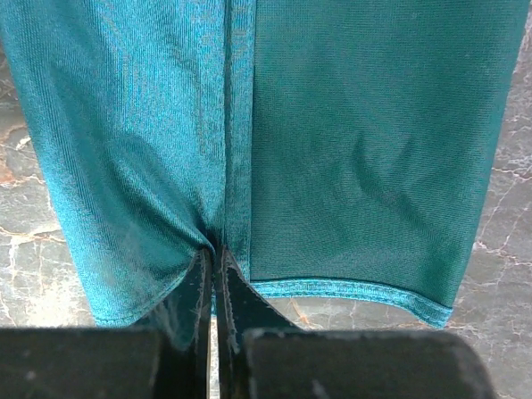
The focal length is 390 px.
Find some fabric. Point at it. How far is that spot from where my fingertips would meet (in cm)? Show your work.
Where the fingertips would meet: pixel (215, 259), depth ≈ 15.0 cm
Fabric: pixel (272, 128), depth ≈ 13.0 cm
Forward = object depth - fingertip depth = 13.0 - 15.0 = -2.0 cm
Right of the fingertips ≈ 2.0 cm
Down from the fingertips ≈ -4.6 cm
Straight-line distance = sqrt(forward^2 + right^2 + down^2) = sqrt((-2.0)^2 + 2.0^2 + (-4.6)^2) = 5.4 cm
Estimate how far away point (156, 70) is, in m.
0.122
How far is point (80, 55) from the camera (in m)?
0.122
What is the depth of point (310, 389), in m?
0.031
